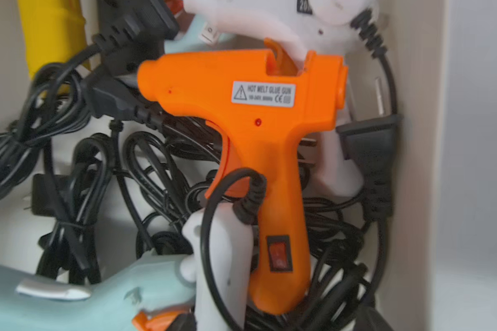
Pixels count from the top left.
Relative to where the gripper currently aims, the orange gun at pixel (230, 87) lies 1 cm left and 6 cm up.
